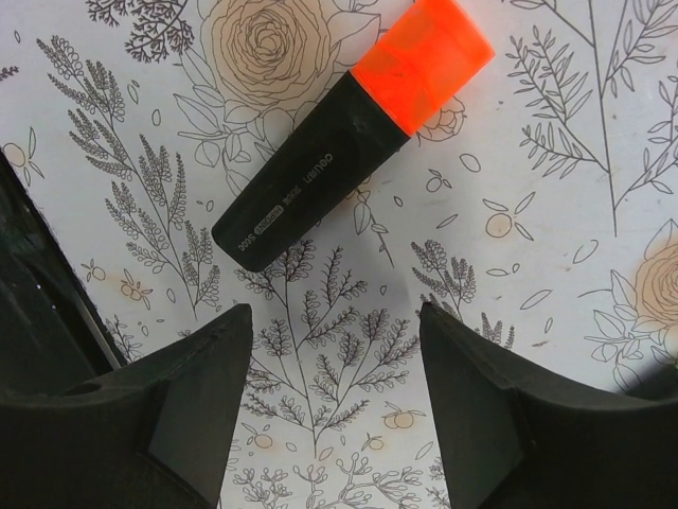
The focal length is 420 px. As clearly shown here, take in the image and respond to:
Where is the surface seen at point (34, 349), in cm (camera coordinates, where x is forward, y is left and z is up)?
(19.0, 14.1, -4.2)

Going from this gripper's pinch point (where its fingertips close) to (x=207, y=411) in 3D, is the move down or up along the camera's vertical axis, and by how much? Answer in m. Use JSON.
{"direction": "down", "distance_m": 0.018}

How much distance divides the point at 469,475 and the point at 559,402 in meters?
0.040

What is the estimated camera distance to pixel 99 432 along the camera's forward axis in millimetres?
56

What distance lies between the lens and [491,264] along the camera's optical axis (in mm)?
155

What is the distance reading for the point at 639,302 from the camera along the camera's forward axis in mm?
156

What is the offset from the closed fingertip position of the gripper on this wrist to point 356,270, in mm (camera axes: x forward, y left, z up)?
(11, -8, 15)

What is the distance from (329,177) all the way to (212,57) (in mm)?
54

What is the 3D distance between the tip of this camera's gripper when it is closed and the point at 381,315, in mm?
26

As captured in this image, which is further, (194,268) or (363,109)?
(194,268)

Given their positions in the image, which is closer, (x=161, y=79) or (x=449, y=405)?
(x=449, y=405)

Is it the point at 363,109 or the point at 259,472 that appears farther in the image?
the point at 259,472

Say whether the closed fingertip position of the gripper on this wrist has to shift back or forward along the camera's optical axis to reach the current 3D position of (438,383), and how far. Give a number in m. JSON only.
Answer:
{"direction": "back", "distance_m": 0.027}

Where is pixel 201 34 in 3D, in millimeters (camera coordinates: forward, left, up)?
(130, 43, 71)

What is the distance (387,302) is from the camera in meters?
0.165

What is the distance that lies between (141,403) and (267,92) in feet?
0.340

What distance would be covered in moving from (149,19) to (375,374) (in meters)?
0.155

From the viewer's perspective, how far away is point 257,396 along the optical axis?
7.50 inches

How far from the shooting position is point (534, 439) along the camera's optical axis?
0.062 meters

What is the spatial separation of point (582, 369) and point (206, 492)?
0.151 meters

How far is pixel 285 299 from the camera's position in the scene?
16.8 cm

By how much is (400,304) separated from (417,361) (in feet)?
0.094

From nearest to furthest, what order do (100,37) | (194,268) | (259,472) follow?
(100,37)
(194,268)
(259,472)

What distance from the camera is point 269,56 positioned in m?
0.131

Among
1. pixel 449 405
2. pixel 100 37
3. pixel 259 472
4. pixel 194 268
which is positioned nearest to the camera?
pixel 449 405

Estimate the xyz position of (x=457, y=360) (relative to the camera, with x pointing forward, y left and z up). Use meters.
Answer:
(0.102, -0.029, -0.025)

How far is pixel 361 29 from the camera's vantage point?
0.413 feet
